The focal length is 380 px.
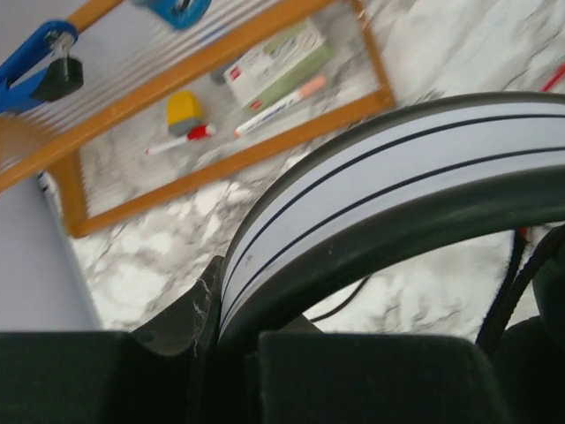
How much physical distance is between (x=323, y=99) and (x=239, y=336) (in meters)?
0.402

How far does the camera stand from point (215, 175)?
18.53 inches

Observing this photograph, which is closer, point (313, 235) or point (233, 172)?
point (313, 235)

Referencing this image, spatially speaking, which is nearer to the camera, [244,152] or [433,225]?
[433,225]

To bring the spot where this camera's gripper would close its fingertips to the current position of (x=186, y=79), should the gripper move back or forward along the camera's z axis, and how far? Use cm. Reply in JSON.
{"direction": "forward", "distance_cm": 18.1}

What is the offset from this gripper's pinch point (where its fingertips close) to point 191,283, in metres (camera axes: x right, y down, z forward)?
(-0.105, 0.075, 0.351)

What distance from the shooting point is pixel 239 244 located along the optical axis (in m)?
0.098

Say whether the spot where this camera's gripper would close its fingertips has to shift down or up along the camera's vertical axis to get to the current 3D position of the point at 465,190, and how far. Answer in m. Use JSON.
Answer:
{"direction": "up", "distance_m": 0.024}

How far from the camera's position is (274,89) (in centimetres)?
42.1

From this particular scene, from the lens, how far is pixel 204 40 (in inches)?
13.10

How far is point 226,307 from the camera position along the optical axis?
0.089m

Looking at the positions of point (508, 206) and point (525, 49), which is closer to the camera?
point (508, 206)

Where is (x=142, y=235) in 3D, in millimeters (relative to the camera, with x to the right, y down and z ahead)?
(-202, 34, 540)

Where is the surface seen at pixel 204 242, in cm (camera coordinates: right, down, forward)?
(-10.3, 4.0, 49.5)

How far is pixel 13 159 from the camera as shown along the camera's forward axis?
0.448m

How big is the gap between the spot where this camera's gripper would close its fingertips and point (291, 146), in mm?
302

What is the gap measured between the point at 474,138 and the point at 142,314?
1.758ft

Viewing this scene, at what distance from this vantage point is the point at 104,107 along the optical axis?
375mm

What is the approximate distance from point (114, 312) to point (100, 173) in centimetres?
21.6

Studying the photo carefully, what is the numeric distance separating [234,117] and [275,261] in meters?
0.427

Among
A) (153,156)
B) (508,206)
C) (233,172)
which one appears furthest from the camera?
(153,156)

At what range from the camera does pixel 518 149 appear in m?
0.070

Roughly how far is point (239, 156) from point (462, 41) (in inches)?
10.29

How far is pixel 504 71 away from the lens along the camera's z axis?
0.374m

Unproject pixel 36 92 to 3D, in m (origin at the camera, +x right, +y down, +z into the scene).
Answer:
(-0.261, -0.127, 0.388)

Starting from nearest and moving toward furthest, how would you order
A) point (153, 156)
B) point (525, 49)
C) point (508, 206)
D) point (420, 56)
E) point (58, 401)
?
point (58, 401) < point (508, 206) < point (525, 49) < point (420, 56) < point (153, 156)

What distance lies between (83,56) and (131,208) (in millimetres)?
206
